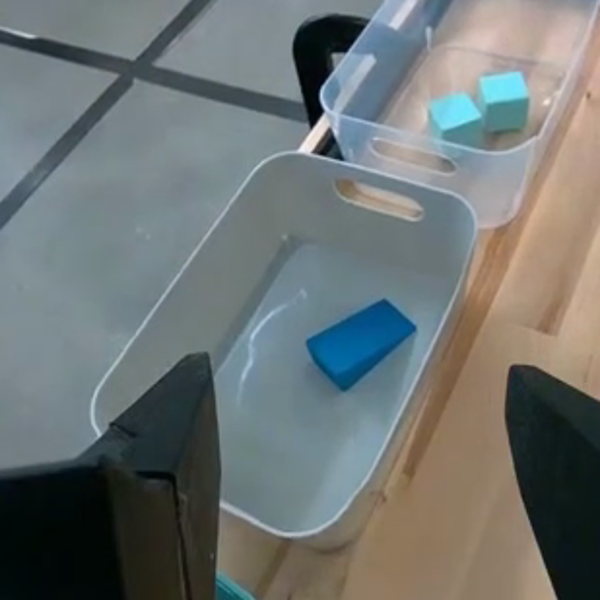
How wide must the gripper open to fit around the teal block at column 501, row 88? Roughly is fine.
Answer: About 3 cm across.
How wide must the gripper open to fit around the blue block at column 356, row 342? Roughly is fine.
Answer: About 3 cm across.
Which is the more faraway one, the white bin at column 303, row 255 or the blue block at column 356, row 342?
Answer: It would be the white bin.
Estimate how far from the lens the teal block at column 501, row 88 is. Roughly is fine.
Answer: Approximately 45 cm.
